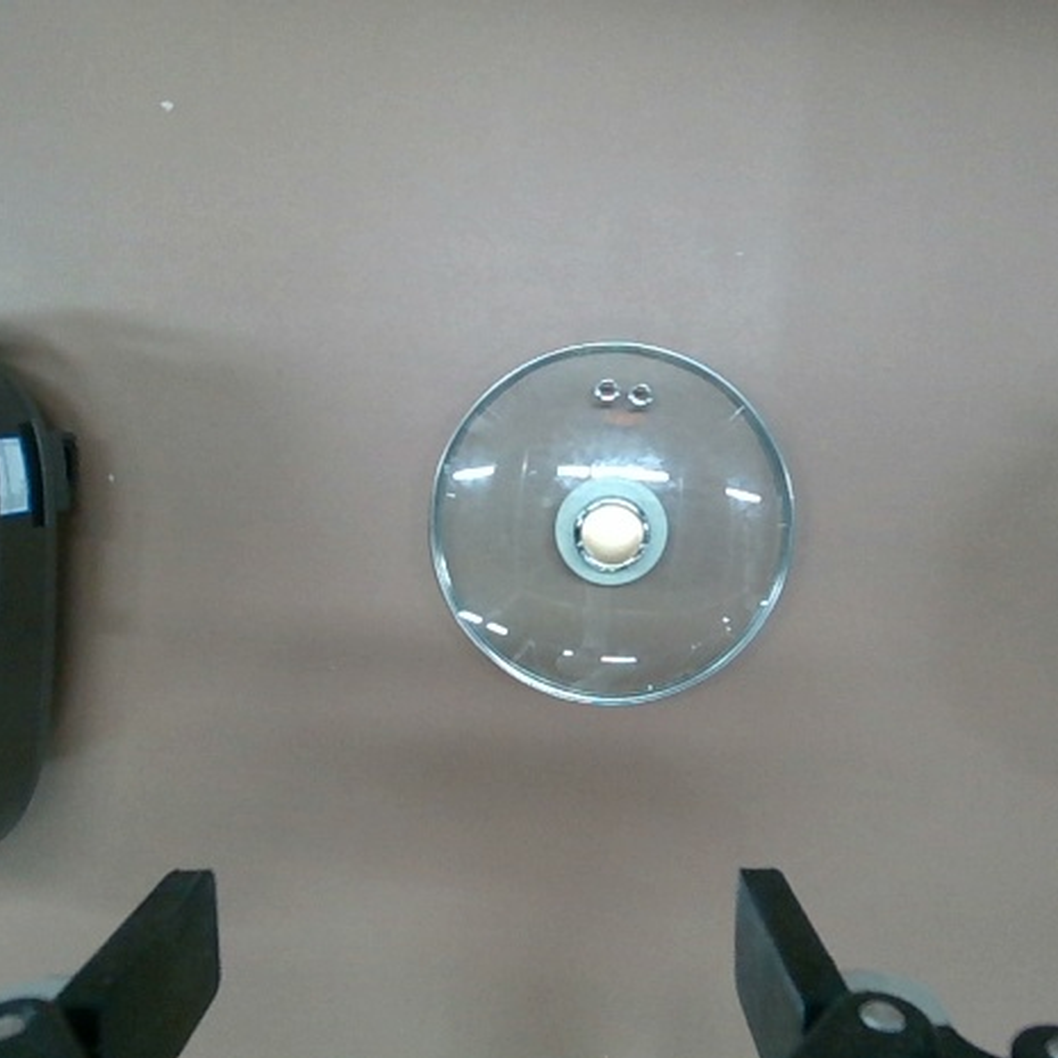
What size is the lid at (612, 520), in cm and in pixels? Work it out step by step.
Physical span ≈ 23.9 cm
Opposite edges: (612, 344), (612, 704)
Span in the image = 704 - 344 = 360 px
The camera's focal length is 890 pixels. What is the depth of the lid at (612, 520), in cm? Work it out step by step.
Distance from the camera = focal length × physical span / span in the image = 890 × 23.9 / 360 = 59.1 cm
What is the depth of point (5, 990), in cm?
65.5
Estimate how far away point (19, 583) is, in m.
0.521
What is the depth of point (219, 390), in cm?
58.7
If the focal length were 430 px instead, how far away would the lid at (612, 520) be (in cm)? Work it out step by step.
Distance from the camera = focal length × physical span / span in the image = 430 × 23.9 / 360 = 28.5 cm
